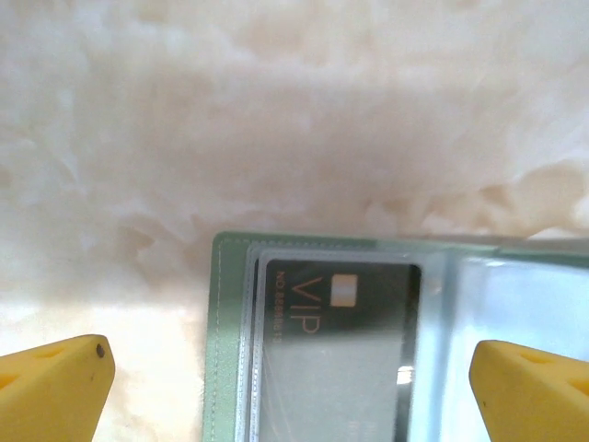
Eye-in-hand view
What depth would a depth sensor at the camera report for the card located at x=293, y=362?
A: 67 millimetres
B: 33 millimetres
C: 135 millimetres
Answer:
C
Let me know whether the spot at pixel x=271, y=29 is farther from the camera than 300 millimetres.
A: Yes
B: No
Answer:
B
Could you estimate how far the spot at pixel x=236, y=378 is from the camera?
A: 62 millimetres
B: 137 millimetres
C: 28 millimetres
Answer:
B
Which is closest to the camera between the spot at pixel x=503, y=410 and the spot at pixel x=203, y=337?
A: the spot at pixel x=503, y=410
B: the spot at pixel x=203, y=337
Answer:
A
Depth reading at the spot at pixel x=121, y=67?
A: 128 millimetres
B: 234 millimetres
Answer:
A
